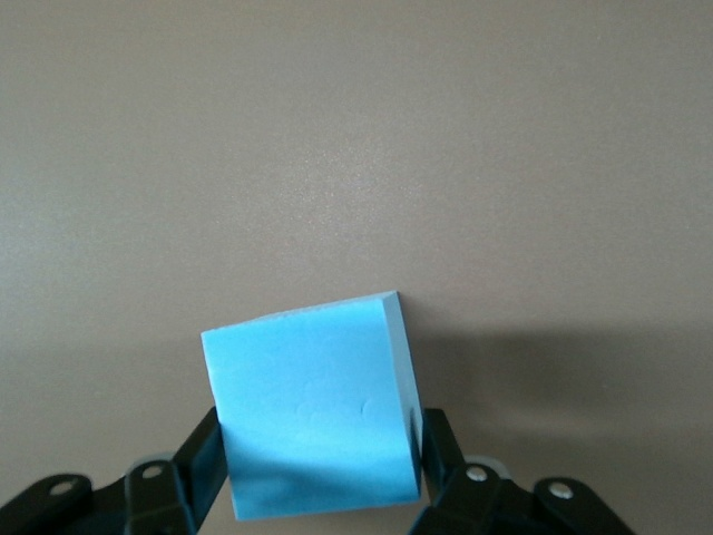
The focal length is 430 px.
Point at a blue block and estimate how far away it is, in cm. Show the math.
Position in the image: (313, 383)
Endpoints: (298, 310), (337, 510)
Span in pixels = √((337 − 298)² + (510 − 310)²) = 204 px
True span ≈ 5.8 cm
Distance = focal length × true span / span in pixels = 430 × 5.8 / 204 = 12.2 cm
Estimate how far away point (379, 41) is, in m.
0.19
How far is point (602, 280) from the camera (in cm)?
16.9
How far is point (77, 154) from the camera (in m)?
0.21
